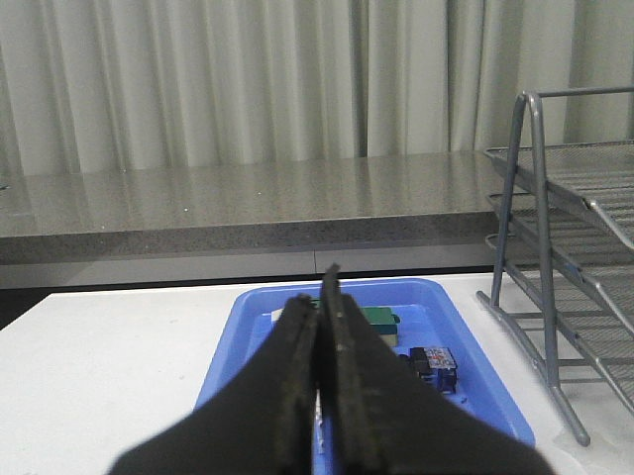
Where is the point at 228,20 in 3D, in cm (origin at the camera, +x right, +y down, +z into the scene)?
(-23.5, -51.4, 128.6)

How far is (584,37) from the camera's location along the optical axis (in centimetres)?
130.5

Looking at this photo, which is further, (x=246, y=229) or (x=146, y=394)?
(x=246, y=229)

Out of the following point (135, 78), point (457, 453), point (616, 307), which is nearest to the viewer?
point (457, 453)

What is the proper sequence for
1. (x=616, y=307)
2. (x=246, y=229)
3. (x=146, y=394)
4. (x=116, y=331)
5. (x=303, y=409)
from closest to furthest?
1. (x=303, y=409)
2. (x=616, y=307)
3. (x=146, y=394)
4. (x=116, y=331)
5. (x=246, y=229)

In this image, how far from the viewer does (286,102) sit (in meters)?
1.36

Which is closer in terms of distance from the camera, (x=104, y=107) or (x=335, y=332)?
(x=335, y=332)

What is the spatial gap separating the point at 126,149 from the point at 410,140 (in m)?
0.80

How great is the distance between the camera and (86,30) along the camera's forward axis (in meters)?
1.29

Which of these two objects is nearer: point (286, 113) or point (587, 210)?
point (587, 210)

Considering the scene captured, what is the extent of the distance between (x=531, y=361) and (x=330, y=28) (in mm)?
1072

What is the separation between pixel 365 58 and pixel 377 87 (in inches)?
3.49

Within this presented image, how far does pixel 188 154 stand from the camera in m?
1.36

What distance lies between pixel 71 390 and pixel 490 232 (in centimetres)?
57.6

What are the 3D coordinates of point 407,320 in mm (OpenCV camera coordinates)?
(110, 128, 594)

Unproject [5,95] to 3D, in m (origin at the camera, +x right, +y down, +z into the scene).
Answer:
(-0.849, -0.327, 1.332)

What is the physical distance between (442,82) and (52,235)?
39.89 inches

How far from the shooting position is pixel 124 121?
1347 millimetres

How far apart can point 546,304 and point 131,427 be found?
38.8 cm

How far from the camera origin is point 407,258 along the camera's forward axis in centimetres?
74.1

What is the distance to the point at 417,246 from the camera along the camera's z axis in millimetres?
734

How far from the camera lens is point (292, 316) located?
10.8 centimetres

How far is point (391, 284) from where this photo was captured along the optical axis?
2.076ft
